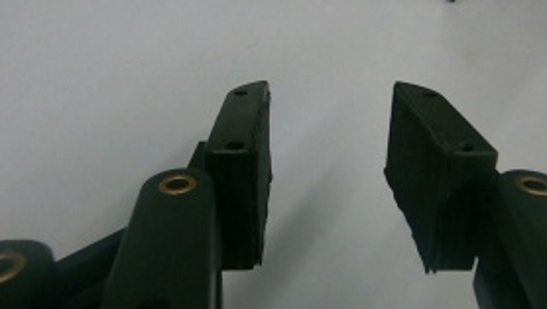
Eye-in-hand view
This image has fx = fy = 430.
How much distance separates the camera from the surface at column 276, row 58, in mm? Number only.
161
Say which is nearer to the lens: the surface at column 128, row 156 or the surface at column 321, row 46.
surface at column 128, row 156
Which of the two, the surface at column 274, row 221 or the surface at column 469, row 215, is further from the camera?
surface at column 274, row 221
